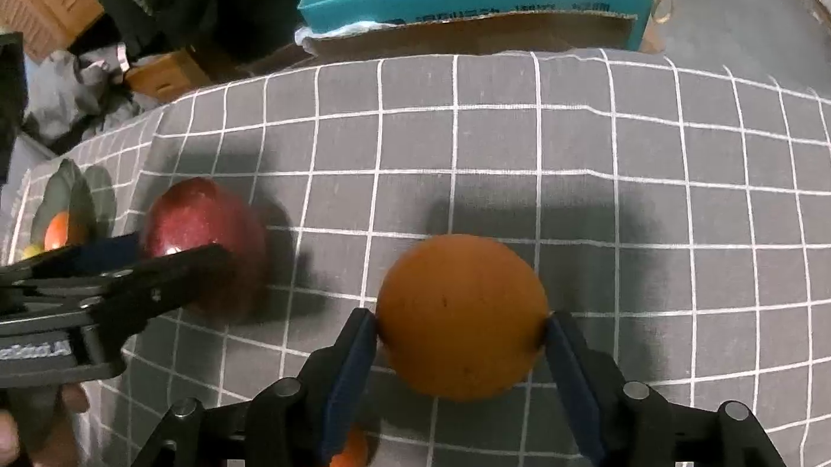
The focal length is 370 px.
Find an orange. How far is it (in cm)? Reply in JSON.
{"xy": [461, 308], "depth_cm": 9.4}
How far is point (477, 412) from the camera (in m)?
0.147
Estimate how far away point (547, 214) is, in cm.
16.5
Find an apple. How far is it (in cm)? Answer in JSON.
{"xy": [195, 211], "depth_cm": 12.8}
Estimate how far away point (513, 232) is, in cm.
16.7
